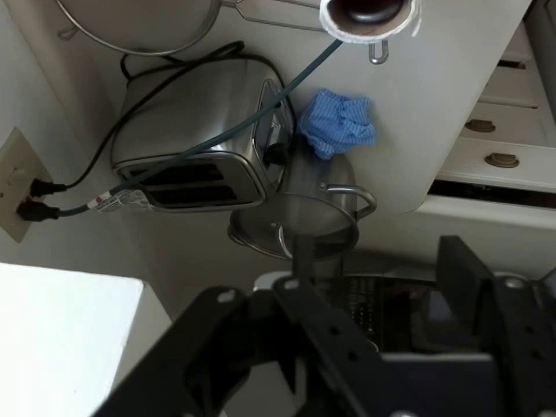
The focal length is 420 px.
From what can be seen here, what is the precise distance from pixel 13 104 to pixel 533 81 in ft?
4.178

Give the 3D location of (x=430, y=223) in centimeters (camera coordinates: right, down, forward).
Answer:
(33.9, 3.3, 93.2)

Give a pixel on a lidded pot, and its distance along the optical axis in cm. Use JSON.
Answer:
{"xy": [326, 174], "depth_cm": 69.3}

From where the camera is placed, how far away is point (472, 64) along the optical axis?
0.595 m

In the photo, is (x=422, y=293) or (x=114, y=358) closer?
(x=114, y=358)

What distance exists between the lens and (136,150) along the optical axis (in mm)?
577

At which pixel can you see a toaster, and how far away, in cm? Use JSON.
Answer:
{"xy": [191, 133], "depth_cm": 56.0}

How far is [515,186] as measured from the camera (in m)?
0.928

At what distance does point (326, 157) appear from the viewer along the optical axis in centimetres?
69.7

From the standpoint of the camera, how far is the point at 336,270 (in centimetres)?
101.2

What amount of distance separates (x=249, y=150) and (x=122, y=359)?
40.0 centimetres

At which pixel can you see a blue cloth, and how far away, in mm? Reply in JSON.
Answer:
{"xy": [338, 123], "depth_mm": 651}

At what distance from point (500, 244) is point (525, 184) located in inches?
5.95

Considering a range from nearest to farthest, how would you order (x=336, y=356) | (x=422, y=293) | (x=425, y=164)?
(x=336, y=356) → (x=425, y=164) → (x=422, y=293)

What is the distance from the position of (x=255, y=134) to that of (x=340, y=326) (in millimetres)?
483

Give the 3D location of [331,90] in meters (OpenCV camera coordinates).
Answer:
(0.084, -0.184, 0.659)

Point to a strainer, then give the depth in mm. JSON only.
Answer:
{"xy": [140, 52], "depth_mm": 573}

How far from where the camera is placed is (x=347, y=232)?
0.742 metres

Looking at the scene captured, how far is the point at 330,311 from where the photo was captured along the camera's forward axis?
0.338 feet

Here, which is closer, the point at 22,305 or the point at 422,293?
the point at 22,305

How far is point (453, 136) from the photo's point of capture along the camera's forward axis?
0.712 m
